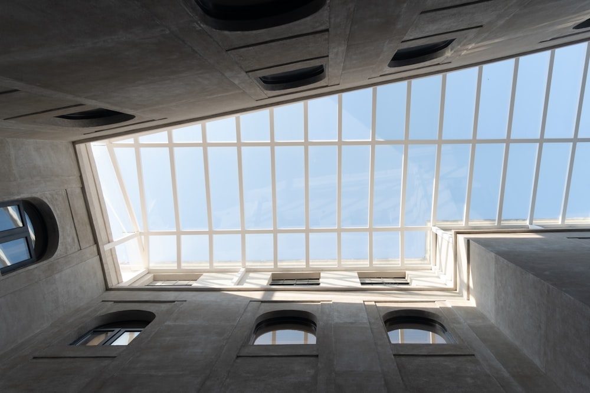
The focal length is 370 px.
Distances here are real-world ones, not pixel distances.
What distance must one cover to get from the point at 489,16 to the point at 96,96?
8.21 meters

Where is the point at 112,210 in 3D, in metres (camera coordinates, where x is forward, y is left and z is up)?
(21.14, 10.30, -0.77)

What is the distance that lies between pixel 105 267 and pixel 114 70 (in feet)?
40.0

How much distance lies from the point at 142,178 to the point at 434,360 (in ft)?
57.1

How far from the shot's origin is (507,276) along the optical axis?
11.5m

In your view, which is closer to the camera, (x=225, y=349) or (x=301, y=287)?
(x=225, y=349)

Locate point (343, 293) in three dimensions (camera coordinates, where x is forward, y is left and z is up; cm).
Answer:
(1545, -201, -400)

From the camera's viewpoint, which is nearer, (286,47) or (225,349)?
(286,47)

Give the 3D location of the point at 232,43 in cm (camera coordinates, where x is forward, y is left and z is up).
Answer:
(613, 102, 251)

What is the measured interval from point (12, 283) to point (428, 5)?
1328cm

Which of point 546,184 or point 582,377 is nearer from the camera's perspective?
point 582,377

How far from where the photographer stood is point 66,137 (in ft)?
43.9

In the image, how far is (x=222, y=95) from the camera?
1044 centimetres

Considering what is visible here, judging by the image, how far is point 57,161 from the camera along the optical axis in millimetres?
13875

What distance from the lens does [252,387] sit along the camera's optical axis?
9188 mm

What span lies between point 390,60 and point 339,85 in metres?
2.93

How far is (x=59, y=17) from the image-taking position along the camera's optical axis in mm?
4012

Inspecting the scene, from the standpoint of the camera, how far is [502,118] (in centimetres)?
2025

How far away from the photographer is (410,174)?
810 inches

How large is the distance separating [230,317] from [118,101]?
817cm

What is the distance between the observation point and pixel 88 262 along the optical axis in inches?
597

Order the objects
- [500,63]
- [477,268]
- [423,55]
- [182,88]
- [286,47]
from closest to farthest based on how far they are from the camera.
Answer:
1. [286,47]
2. [182,88]
3. [423,55]
4. [477,268]
5. [500,63]

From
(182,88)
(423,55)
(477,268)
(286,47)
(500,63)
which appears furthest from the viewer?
(500,63)
